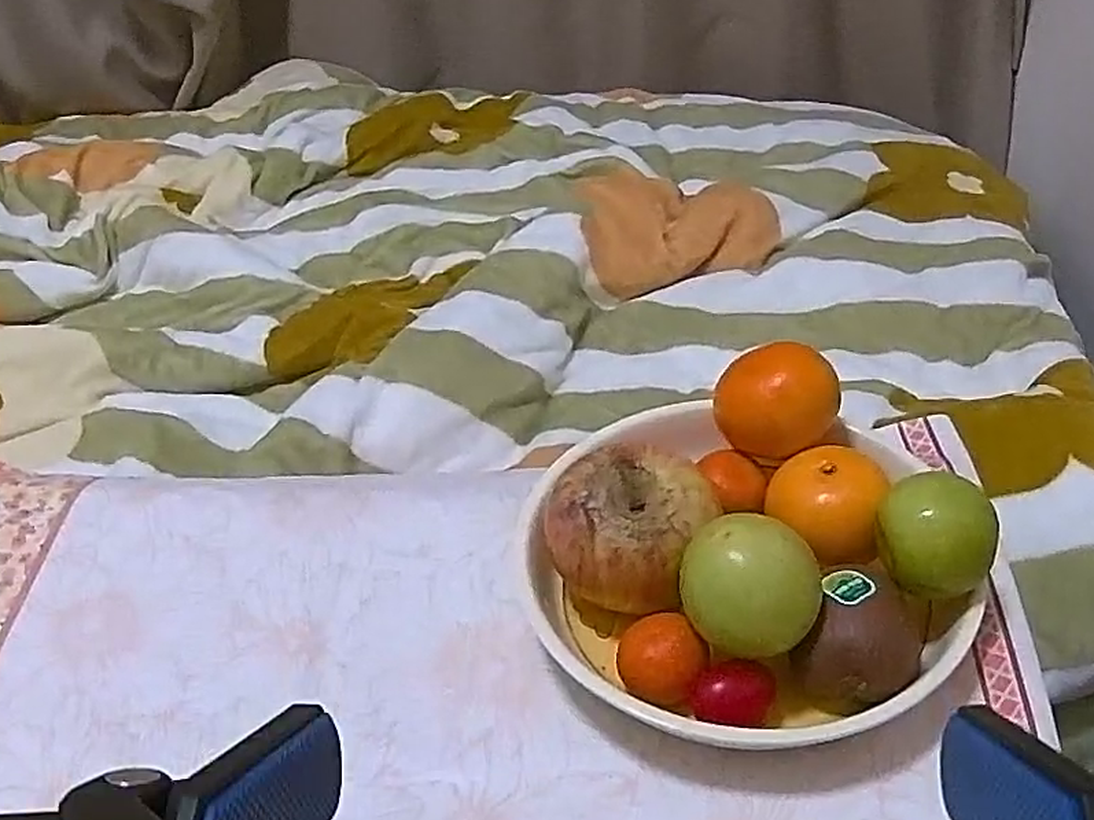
> How wide is the green apple @ x=752, y=576 from the gripper's point of view? No need to be exact. Spell it out.
Five centimetres
> Do you know how wide the orange @ x=774, y=401 is? No need to be exact. Spell it out.
Six centimetres
> Checking: how far is the bowl from my camera right now? No need to be exact. Spell it out.
Forty centimetres
